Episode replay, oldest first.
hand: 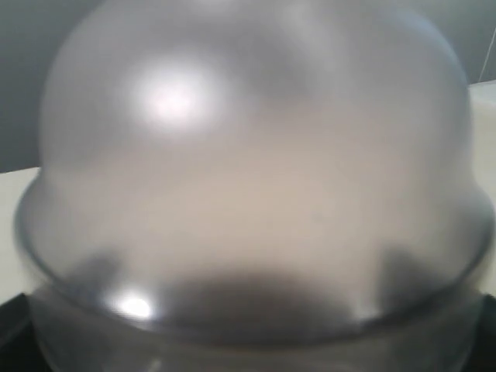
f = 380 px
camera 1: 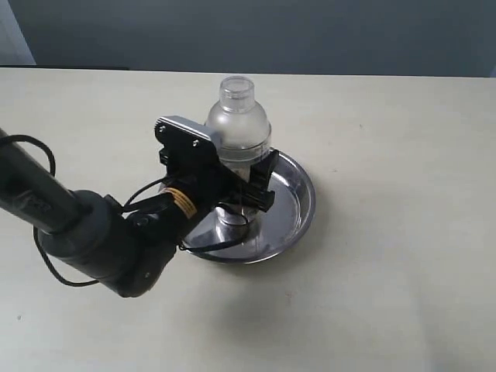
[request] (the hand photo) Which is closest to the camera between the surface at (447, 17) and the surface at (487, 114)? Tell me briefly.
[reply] The surface at (487, 114), it seems.
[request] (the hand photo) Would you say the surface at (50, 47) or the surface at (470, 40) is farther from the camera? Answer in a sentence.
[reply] The surface at (470, 40) is the farther one.
